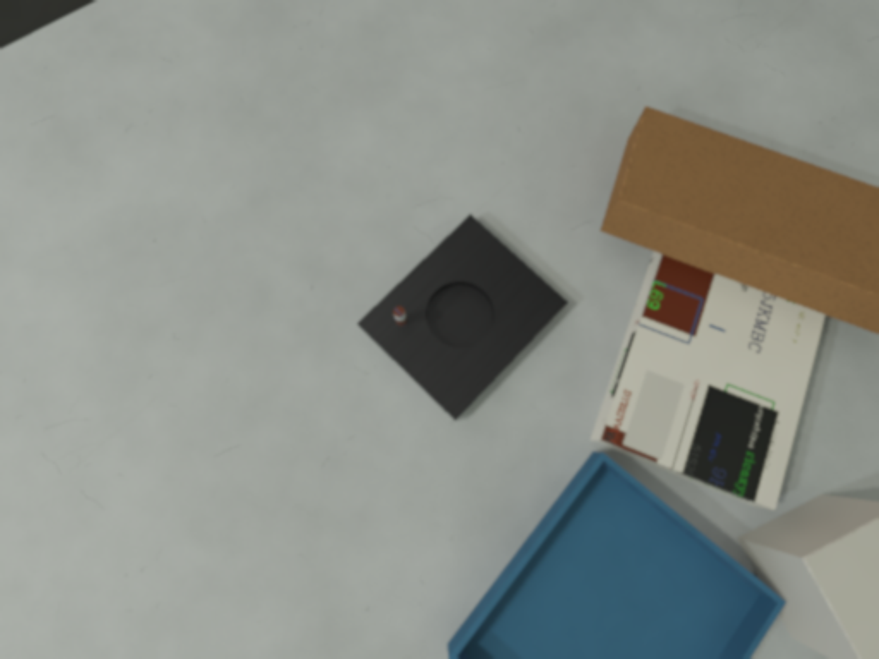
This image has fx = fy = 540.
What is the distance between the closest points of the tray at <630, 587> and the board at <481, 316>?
6 cm
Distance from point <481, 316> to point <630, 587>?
14 cm
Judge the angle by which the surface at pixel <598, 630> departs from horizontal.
0°
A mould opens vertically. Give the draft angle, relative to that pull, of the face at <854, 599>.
90°
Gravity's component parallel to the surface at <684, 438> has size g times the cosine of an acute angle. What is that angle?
90°
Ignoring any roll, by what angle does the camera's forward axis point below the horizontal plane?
78°
